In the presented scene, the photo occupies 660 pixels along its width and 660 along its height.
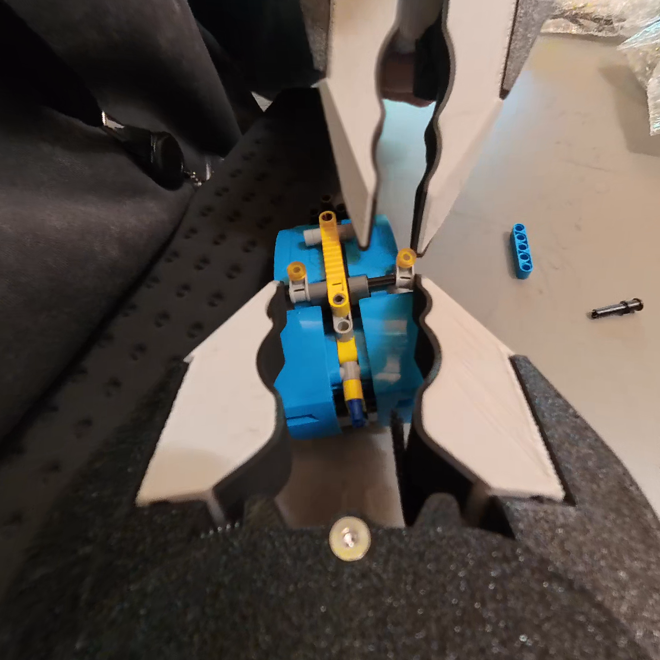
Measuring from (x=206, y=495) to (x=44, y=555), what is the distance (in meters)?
0.023

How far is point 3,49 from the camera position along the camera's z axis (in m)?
0.152

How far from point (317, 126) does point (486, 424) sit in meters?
0.287

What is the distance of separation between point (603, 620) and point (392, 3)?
171mm

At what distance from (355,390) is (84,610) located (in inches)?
3.77

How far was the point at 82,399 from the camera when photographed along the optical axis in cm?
19.1

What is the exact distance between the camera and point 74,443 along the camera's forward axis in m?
0.179

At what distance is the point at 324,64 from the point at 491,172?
0.591 feet

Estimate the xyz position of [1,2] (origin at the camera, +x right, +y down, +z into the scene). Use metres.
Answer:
(-0.125, -0.127, 0.138)

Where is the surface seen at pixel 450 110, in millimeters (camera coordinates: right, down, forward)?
(46, -83, 123)

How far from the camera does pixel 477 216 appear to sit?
23.2 cm

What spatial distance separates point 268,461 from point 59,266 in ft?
0.533

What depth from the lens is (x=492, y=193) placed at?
9.47 inches

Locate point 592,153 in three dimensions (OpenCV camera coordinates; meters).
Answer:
(0.200, -0.134, 0.243)

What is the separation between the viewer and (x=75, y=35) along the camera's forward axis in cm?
15.9

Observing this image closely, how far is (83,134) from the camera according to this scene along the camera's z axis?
18.8cm

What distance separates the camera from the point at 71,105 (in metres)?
0.182

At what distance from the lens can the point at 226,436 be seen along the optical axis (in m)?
0.074
